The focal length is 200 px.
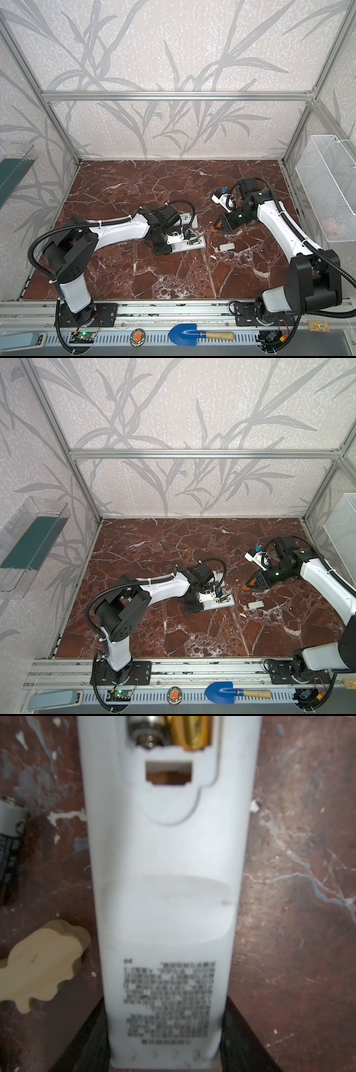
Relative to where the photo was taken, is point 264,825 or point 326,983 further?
point 326,983

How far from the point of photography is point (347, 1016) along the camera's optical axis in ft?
0.33

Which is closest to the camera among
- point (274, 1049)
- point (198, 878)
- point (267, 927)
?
point (198, 878)

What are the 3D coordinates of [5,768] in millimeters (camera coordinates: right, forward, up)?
(-61, 67, 41)

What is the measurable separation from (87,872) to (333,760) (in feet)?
0.31

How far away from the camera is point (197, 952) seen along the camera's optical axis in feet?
0.23

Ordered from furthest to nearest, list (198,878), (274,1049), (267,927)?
(274,1049) > (267,927) > (198,878)

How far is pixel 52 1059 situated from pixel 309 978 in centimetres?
13.9

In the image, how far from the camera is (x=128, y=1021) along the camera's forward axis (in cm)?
7.6

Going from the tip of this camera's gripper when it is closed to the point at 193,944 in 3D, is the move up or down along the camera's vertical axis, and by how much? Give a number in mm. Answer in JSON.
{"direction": "up", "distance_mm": 35}

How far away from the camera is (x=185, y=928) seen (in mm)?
66

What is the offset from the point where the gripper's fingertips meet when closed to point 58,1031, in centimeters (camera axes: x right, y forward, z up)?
(-5.7, 0.7, -1.7)

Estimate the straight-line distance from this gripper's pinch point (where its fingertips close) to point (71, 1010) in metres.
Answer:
0.05

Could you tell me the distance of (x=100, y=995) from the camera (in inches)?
3.75

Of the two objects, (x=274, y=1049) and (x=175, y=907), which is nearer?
(x=175, y=907)

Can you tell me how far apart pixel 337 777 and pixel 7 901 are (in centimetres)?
13.3

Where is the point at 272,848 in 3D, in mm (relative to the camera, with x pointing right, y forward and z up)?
(35, 77, 16)

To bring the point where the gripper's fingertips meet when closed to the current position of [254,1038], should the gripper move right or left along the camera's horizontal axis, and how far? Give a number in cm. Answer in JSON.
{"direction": "right", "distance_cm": 3.2}

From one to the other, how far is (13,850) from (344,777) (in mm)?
118

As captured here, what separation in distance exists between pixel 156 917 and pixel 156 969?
19 mm

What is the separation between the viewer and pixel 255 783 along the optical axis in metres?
0.07

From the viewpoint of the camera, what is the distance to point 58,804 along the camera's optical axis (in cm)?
7.0

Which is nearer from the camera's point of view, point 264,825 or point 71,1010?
point 264,825

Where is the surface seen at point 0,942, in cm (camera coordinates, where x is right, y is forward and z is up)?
(-8.1, 8.6, -2.0)

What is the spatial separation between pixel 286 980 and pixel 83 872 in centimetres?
9.9

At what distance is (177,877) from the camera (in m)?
0.06

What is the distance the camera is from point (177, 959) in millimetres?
69
